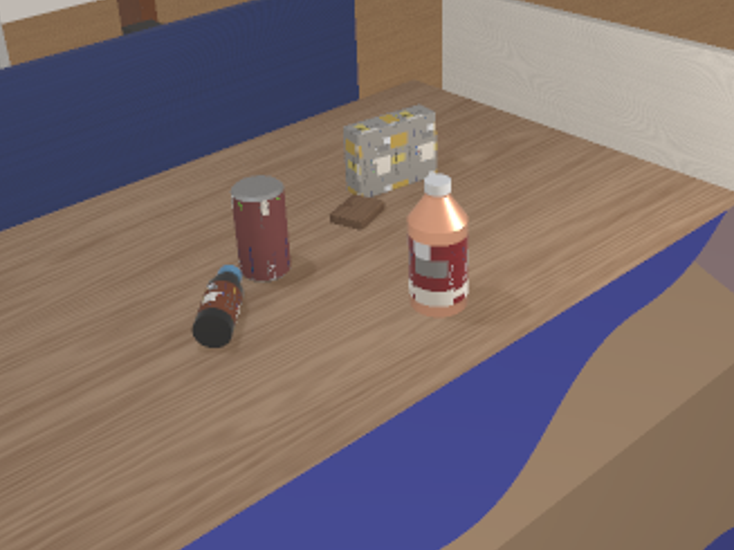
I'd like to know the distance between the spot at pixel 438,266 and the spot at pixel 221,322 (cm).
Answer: 25.4
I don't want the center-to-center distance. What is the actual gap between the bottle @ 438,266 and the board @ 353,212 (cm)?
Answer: 16.2
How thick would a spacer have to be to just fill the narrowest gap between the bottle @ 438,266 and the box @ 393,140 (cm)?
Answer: 24.2
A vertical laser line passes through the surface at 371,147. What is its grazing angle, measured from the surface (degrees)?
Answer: 0
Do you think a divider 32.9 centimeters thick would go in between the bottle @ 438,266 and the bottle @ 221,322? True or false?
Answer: false
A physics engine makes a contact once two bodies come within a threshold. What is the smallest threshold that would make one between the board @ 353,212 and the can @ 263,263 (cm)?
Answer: 10.8
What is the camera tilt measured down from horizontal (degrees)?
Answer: 33
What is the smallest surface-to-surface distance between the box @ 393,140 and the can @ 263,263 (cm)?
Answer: 18.4
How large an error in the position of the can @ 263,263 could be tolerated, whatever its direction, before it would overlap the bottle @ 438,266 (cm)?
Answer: 16.4
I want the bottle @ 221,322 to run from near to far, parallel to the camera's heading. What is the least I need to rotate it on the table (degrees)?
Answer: 4
